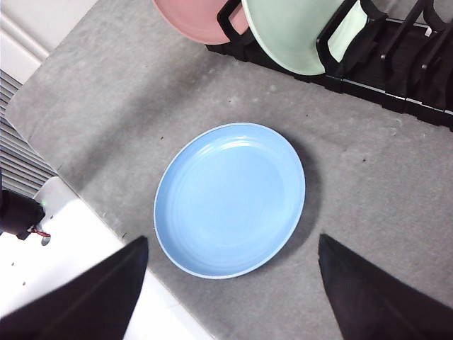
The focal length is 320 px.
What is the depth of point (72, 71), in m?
0.703
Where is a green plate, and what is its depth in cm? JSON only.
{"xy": [297, 32], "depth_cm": 39.4}
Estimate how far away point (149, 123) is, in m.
0.530
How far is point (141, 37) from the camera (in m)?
0.651
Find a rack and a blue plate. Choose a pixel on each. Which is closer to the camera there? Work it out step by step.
Rack: at (396, 70), depth: about 36.0 cm
Blue plate: at (231, 197), depth: about 39.8 cm
Comparison: 36.0 < 39.8
Closer: rack
